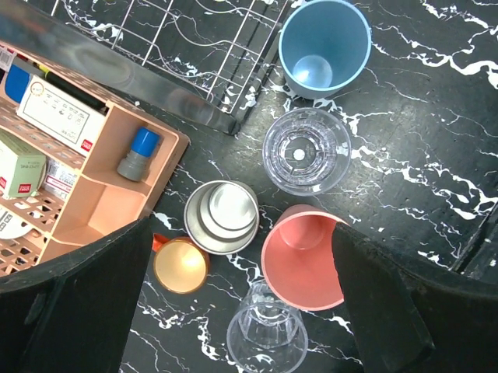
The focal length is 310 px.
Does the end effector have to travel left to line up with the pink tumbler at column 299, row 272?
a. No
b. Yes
a. No

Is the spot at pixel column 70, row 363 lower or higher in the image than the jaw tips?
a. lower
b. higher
a. lower

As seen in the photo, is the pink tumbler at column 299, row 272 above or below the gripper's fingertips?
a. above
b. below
b. below

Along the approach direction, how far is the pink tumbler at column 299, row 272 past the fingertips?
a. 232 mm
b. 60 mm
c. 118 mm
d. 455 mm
b. 60 mm

